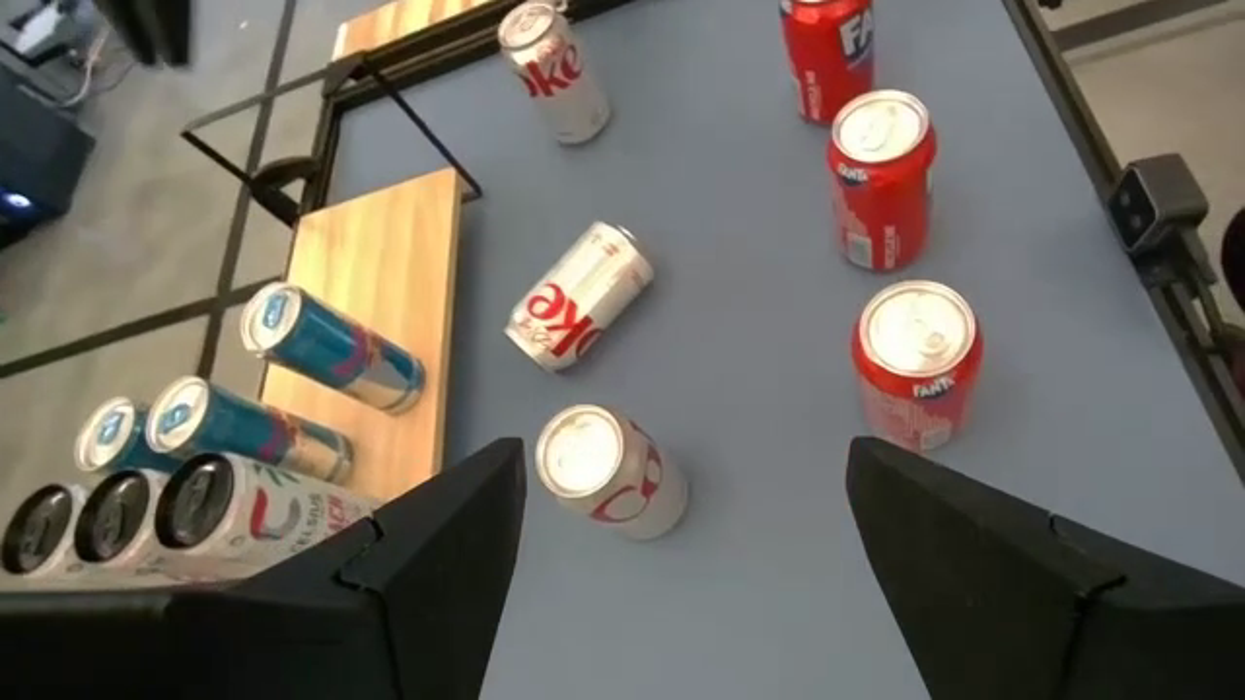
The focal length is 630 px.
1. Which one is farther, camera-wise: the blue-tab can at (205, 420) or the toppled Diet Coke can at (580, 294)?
Given the blue-tab can at (205, 420) and the toppled Diet Coke can at (580, 294), the farther one from the lens is the toppled Diet Coke can.
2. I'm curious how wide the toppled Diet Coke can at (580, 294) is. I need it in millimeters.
The width across the toppled Diet Coke can at (580, 294) works out to 61 mm.
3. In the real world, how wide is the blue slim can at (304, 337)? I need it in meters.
A grasp on the blue slim can at (304, 337) requires a jaw opening of about 0.048 m.
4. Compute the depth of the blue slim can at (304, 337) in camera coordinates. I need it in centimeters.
The camera sees the blue slim can at (304, 337) at a depth of 41.1 cm.
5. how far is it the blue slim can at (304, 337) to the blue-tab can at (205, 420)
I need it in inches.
Going straight from the blue slim can at (304, 337) to the blue-tab can at (205, 420) covers 3.0 in.
